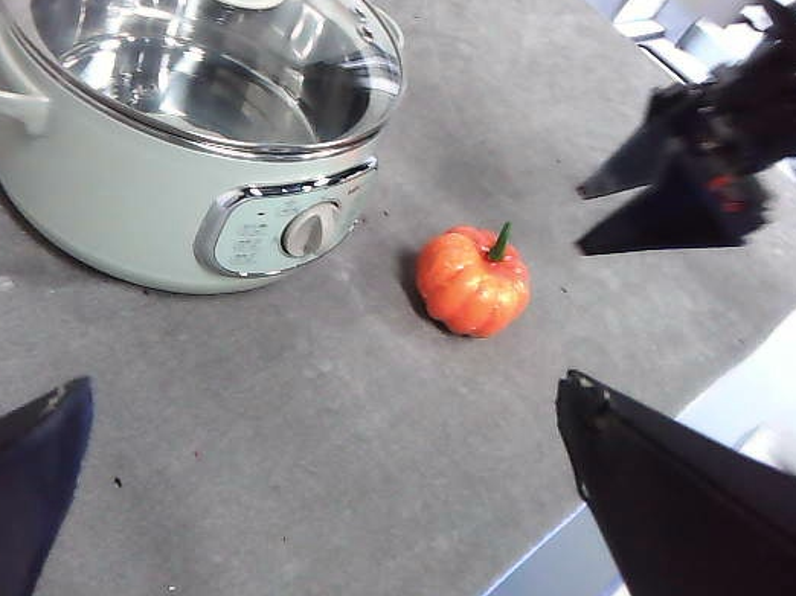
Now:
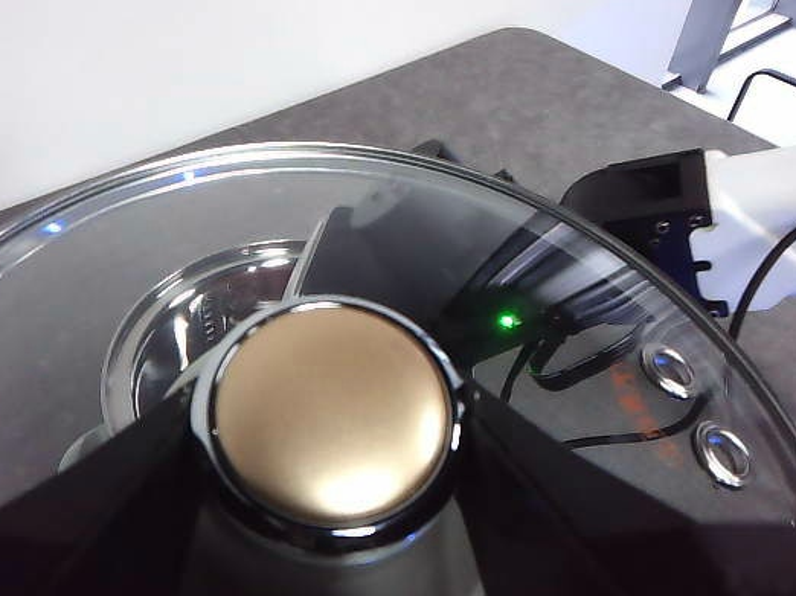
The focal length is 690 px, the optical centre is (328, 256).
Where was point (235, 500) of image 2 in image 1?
moved
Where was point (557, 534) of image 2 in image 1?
on the gripper
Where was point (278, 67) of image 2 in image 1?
out of view
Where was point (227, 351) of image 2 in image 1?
moved
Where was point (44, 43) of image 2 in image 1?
out of view
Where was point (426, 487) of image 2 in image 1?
moved
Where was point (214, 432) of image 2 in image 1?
moved
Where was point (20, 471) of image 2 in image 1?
out of view
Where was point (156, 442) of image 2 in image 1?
on the gripper
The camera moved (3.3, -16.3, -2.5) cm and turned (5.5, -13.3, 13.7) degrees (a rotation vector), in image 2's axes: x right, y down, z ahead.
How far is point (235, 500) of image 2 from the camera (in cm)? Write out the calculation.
Same point in image 1: it moved, so can't triangulate
Estimated depth ≈ 9.9 cm
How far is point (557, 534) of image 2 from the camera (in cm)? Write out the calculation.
Same point in image 1: it moves with the camera, so can't triangulate
Estimated depth ≈ 8.2 cm
